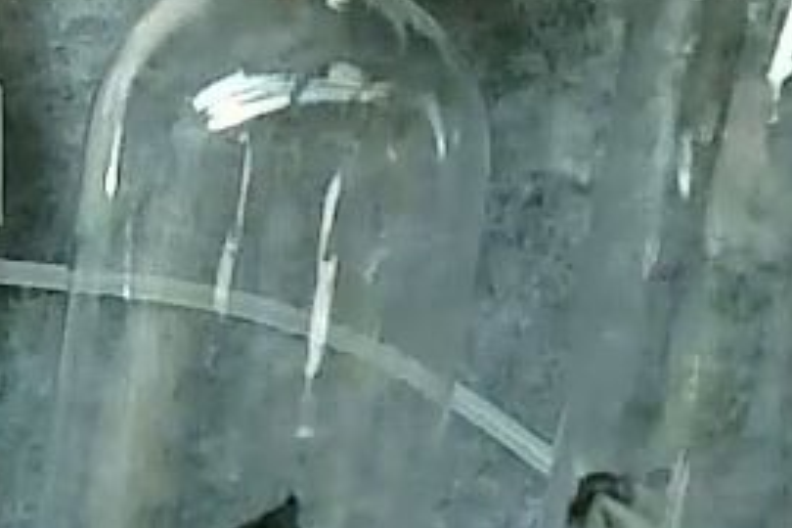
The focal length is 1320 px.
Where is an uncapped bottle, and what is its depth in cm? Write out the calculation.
Pixel: (265, 239)
Edges: (64, 337), (471, 391)
Span in pixels = √((471 - 64)² + (391 - 337)²) = 411 px
True span ≈ 5.1 cm
Depth = focal length × true span / span in pixels = 1320 × 5.1 / 411 = 16.4 cm
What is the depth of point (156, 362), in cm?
16.5
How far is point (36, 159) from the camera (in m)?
0.164
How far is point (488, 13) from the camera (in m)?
0.157
